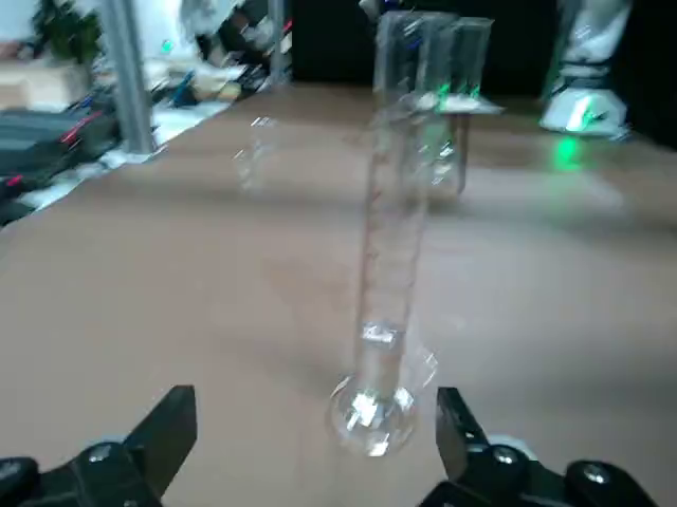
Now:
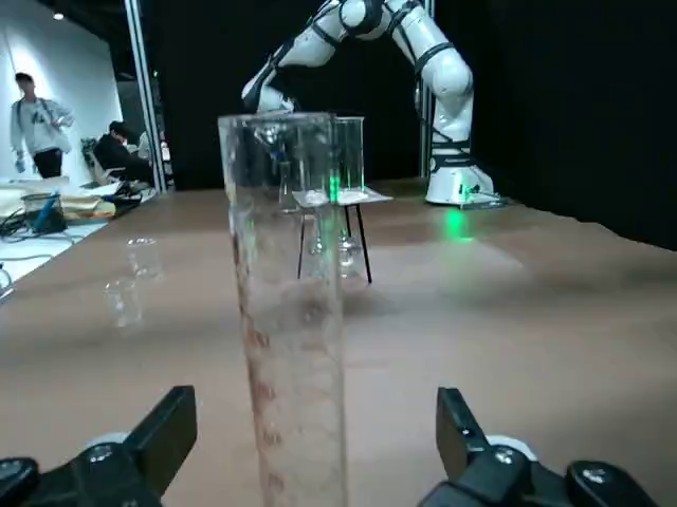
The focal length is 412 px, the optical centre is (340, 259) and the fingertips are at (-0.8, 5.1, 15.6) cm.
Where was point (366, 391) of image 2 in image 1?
[438, 273]
